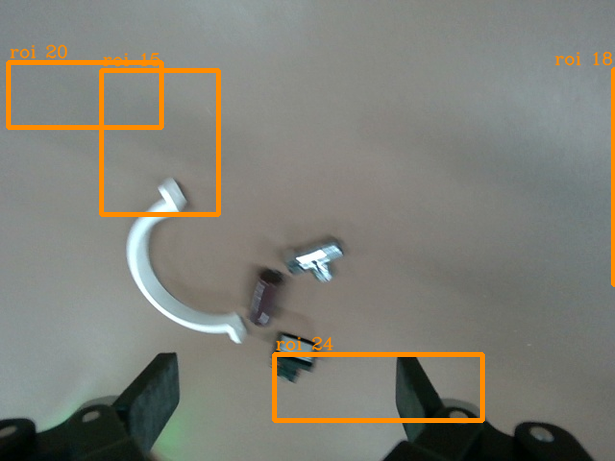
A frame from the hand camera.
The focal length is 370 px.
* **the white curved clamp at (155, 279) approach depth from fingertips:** 0.28 m.
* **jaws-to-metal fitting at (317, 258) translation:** 0.02 m to the right / 0.02 m up / 0.22 m forward.
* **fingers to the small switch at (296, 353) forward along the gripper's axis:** 0.26 m.
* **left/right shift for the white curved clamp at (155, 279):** 0.17 m to the left.
